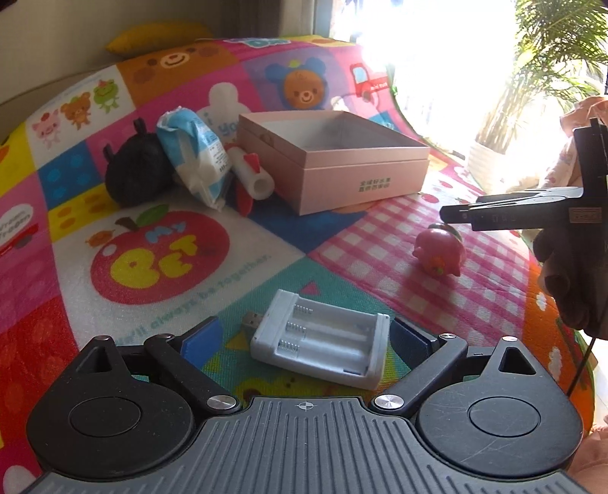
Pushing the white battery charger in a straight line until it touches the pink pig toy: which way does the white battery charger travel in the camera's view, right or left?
right
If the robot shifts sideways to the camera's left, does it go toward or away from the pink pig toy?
away from
